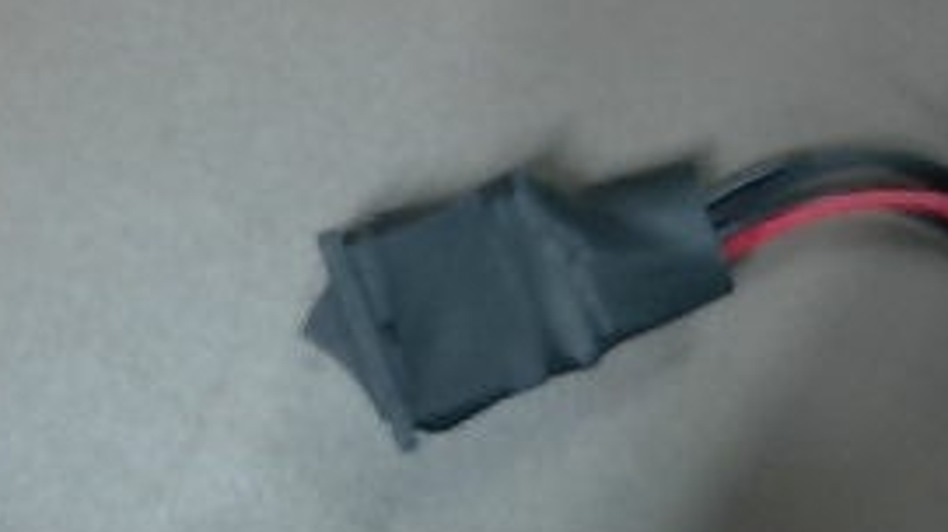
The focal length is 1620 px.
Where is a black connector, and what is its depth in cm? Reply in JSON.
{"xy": [501, 288], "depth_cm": 14.7}
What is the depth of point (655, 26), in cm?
15.8
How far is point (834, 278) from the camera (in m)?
0.160
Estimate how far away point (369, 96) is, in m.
0.159
